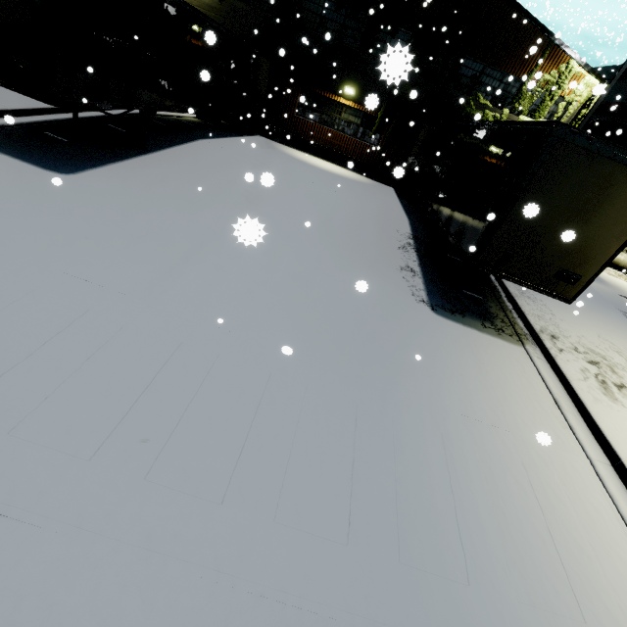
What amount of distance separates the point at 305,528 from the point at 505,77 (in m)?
22.5

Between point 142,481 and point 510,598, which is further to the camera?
point 510,598

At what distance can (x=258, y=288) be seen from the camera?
6297 mm

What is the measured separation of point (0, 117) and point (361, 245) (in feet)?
34.3

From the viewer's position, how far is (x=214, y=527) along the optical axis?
3.07 meters

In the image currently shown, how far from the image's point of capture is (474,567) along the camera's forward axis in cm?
354

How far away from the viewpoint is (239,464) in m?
3.59

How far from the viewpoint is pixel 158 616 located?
2.51 meters

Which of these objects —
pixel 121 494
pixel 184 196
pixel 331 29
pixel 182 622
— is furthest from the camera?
pixel 331 29

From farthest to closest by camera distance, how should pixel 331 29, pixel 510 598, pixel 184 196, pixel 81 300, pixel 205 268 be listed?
1. pixel 331 29
2. pixel 184 196
3. pixel 205 268
4. pixel 81 300
5. pixel 510 598

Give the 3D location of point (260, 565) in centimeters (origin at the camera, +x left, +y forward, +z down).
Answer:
(50, 296, 238)

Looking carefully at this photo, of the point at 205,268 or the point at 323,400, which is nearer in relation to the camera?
the point at 323,400

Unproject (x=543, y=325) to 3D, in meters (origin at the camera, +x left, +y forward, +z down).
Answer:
(-6.31, 8.62, 0.34)

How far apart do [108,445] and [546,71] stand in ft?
77.9

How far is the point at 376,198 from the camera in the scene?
15.2m

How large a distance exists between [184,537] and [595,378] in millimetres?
8863

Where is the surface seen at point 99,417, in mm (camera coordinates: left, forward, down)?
(2399, 3514, 1169)

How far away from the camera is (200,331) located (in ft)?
16.2

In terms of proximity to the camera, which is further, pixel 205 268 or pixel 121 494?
pixel 205 268

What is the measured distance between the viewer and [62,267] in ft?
16.6

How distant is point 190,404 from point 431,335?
519cm

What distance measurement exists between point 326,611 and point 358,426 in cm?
204

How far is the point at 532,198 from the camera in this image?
6098mm
